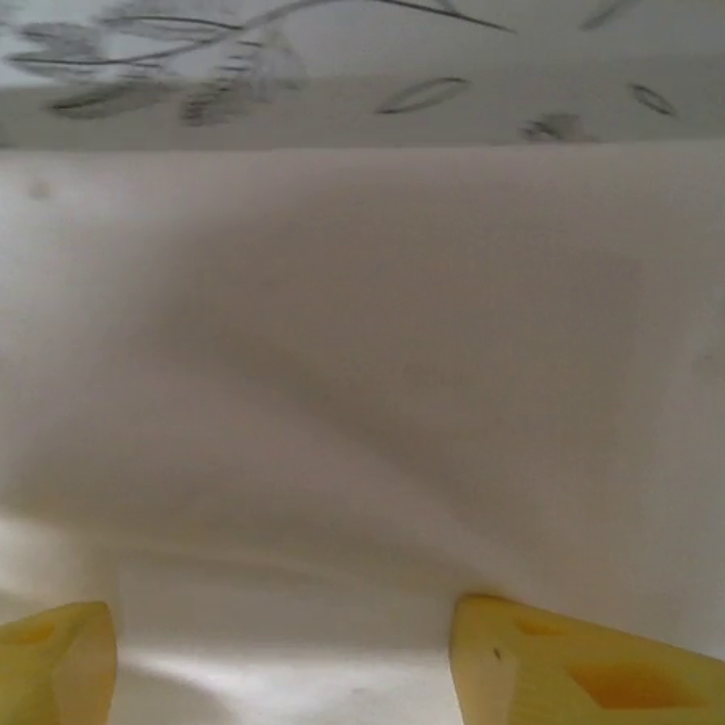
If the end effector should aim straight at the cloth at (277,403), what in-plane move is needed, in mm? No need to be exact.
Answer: 1 to the left / 31 up
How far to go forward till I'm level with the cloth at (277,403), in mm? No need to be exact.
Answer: 12
